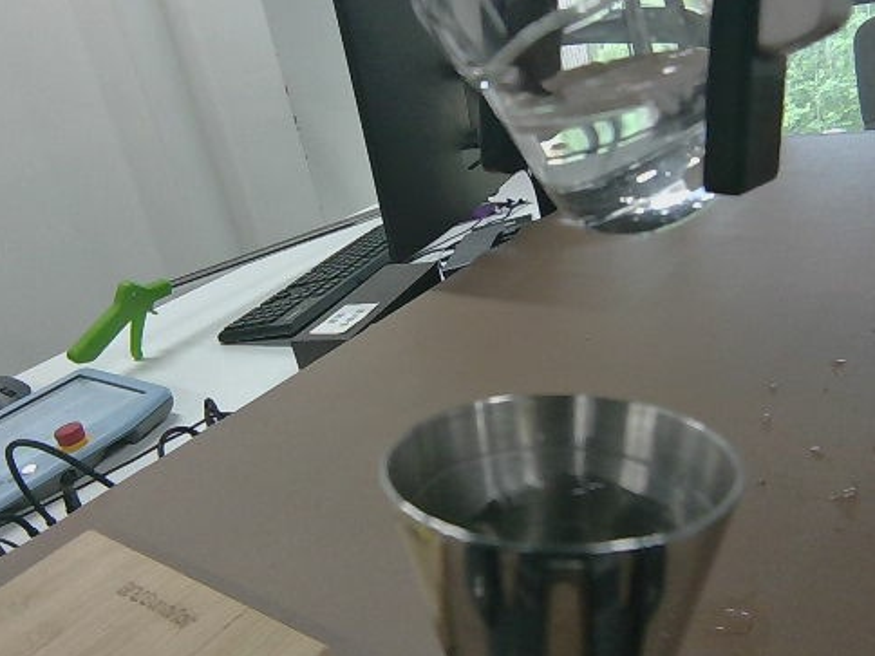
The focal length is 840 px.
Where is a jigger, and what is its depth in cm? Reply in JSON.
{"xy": [563, 517], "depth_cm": 12.4}
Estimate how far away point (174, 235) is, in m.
2.726
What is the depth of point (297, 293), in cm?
124.0
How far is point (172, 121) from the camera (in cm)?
253.3
